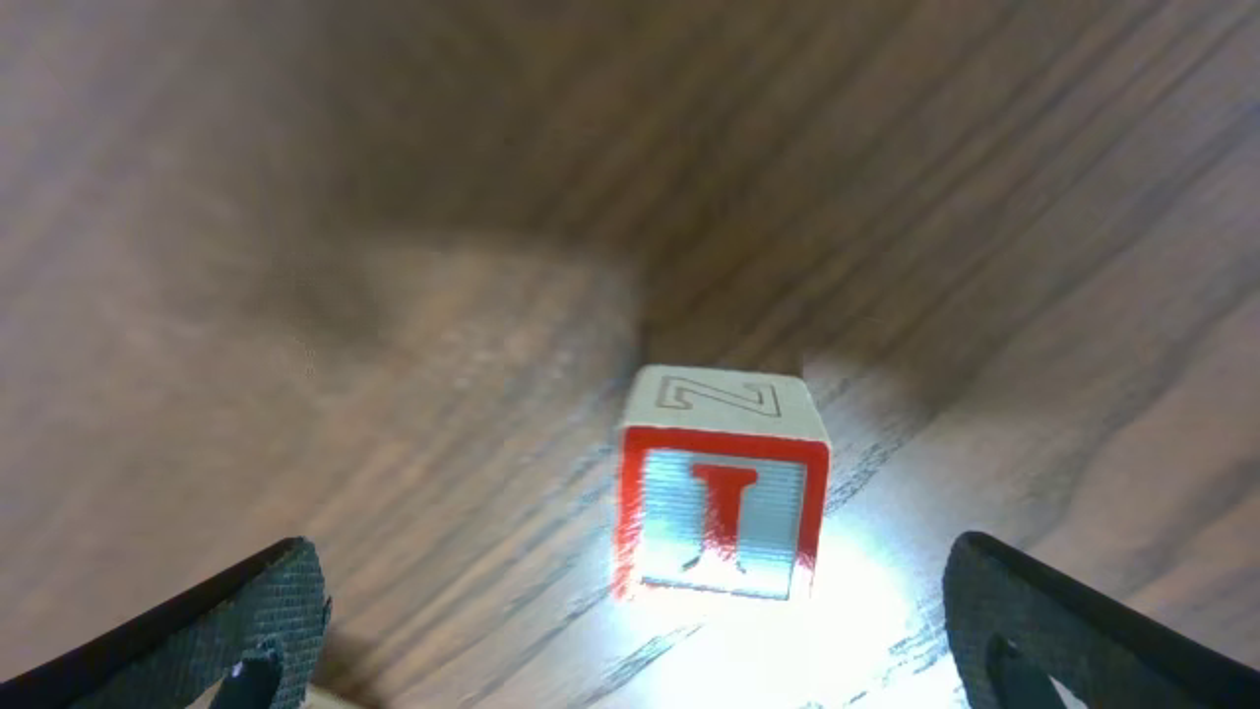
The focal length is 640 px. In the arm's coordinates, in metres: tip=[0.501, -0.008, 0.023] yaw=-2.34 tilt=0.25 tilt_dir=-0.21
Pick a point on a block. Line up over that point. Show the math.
Block: pixel (723, 434)
Spot straight below the gripper: (623, 582)
Error right in the image ~ 0.014 m
Error up in the image ~ 0.023 m
Image right, in the arm's axes = (cos(yaw), sin(yaw)) = (cos(-2.34), sin(-2.34)) = (-0.696, -0.718)
Image up, in the arm's axes = (-sin(yaw), cos(yaw)) = (0.718, -0.696)
Move = error right * image right + error up * image up = 0.014 * (-0.696, -0.718) + 0.023 * (0.718, -0.696) = (0.007, -0.026) m
Goal = tip + move = (0.501, -0.008) + (0.007, -0.026) = (0.508, -0.034) m
Distance to move = sqrt(0.007**2 + (-0.026)**2) = 0.027 m
Lined up to begin with (within 0.02 m)? 0.027 >= 0.02, so no
